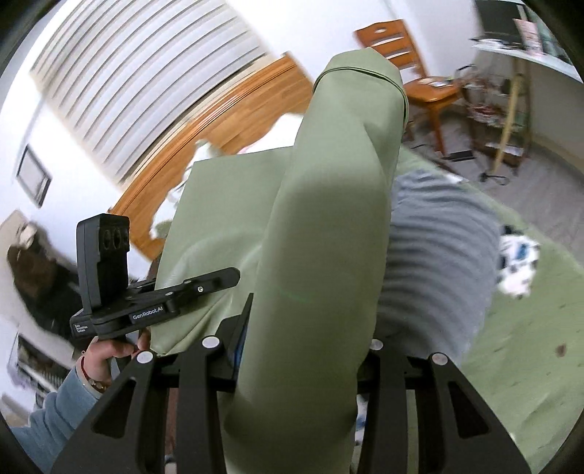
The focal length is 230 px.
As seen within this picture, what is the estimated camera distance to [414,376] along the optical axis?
0.206ft

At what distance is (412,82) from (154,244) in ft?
6.409

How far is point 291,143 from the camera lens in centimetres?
53.8

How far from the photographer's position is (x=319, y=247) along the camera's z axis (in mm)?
78

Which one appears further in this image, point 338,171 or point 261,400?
point 338,171

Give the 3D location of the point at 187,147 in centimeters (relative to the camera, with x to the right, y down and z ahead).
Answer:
(-55.2, -50.8, 102.1)

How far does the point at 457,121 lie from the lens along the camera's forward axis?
1106mm

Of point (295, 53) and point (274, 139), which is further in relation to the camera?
point (295, 53)

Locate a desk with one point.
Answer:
[550, 61]

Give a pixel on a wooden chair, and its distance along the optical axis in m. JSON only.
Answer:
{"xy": [420, 72], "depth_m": 0.981}

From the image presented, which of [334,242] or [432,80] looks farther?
[432,80]

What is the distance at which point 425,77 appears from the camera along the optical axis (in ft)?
3.122

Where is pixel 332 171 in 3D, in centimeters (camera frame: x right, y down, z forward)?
(1.6, -2.8, 8.4)

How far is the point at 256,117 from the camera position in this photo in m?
1.007

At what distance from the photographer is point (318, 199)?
0.268 ft

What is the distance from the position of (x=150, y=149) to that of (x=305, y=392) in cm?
140.6

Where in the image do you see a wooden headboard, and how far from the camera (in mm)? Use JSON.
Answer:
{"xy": [226, 127], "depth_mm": 1009}

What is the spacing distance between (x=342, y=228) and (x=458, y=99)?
4.543 feet

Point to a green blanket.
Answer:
[529, 347]

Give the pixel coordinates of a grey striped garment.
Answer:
(438, 255)

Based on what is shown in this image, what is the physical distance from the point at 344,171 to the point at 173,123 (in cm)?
129.9

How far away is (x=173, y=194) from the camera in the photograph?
106.7 cm
